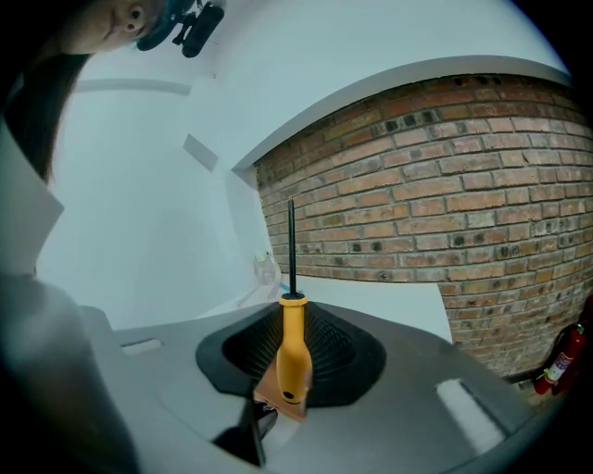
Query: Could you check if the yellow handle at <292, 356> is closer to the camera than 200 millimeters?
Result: yep
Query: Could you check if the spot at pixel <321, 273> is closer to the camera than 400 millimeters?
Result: nope
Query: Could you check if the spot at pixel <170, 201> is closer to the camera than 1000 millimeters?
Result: yep
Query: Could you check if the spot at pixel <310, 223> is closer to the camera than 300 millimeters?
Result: nope
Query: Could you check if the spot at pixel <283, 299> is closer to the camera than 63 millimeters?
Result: nope
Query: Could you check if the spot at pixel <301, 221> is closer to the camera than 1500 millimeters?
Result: yep
